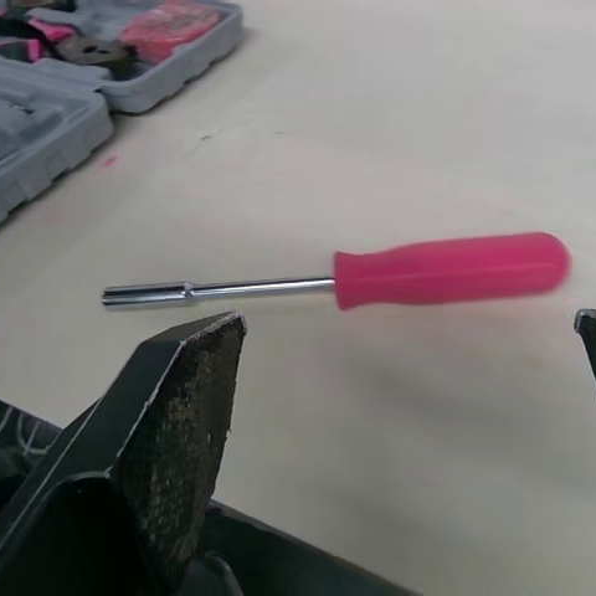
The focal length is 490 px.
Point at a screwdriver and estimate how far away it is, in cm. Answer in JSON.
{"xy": [461, 270], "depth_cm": 17.4}
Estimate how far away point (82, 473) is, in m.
0.054
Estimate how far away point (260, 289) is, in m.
0.184
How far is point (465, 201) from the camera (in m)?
0.211
